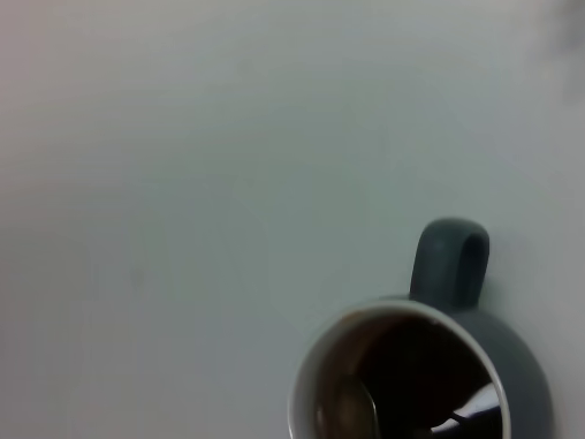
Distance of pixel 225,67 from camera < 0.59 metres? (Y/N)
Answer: Y
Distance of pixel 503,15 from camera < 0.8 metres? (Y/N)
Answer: Y
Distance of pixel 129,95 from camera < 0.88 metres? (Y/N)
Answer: Y
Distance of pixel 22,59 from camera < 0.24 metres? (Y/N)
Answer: N
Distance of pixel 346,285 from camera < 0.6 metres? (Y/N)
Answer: Y
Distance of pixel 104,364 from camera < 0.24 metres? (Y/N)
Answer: N
